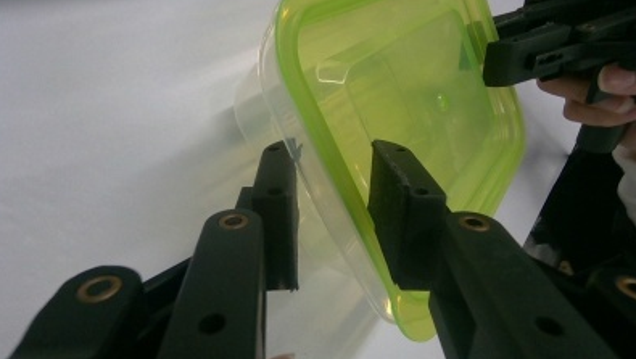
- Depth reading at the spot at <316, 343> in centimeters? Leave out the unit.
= 13.9
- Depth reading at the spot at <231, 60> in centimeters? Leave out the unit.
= 15.1
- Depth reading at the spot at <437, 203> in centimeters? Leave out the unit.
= 7.2
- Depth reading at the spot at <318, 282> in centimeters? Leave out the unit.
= 14.7
